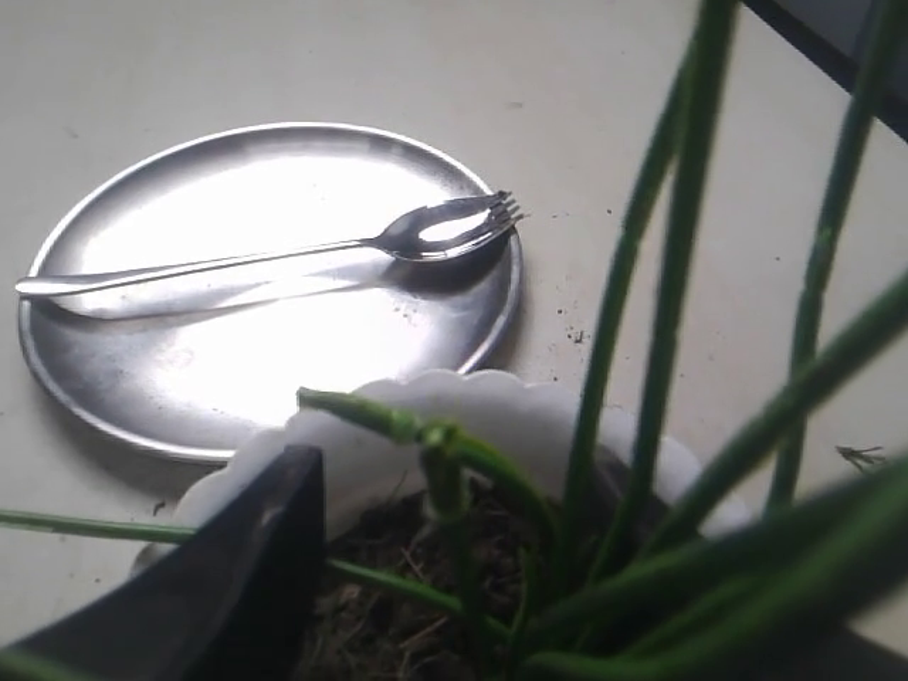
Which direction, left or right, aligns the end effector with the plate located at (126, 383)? The lateral correction needed for the plate located at (126, 383) is to the left.
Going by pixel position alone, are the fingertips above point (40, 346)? No.
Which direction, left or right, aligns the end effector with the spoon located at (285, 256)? The lateral correction needed for the spoon located at (285, 256) is to the left.
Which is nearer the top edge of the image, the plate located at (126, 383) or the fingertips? The plate located at (126, 383) is closer to the top edge than the fingertips.
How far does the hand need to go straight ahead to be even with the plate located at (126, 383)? Moving straight along its axis, the tool tip reaches the level of the plate located at (126, 383) after 14.6 cm.
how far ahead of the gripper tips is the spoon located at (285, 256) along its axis Depth-wise, along the approach, the spoon located at (285, 256) lies in front of the fingers by 21.5 cm.
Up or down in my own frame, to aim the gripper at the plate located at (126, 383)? In the gripper frame, the vertical direction toward the plate located at (126, 383) is down.
